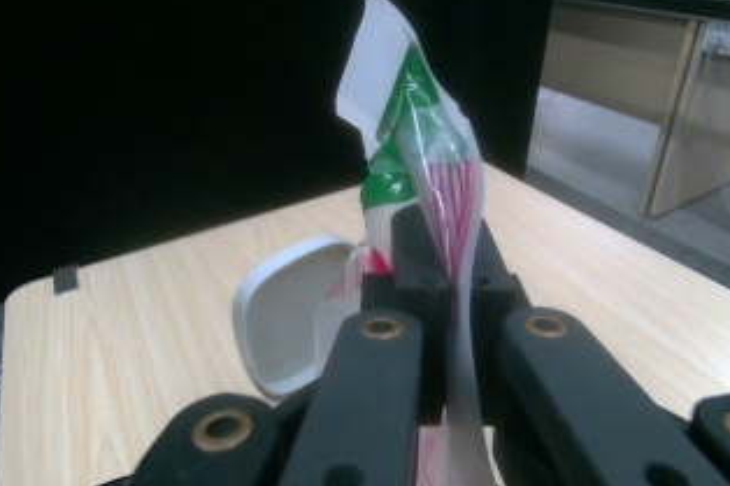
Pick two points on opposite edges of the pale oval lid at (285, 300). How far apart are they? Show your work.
Real size ≈ 7.5 cm
Edge pixels: (262, 389), (301, 243)
Size in the image = sqrt((301 - 262)^2 + (389 - 243)^2) = 151 px
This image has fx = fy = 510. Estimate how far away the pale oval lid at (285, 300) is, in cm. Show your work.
Distance = focal length * real size / size in the image = 510 * 7.5 / 151 = 25.3 cm
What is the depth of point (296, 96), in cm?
111.3
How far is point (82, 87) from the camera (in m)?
0.924
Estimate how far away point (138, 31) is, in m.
0.928
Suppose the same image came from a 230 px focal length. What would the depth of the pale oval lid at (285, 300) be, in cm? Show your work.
Distance = focal length * real size / size in the image = 230 * 7.5 / 151 = 11.4 cm
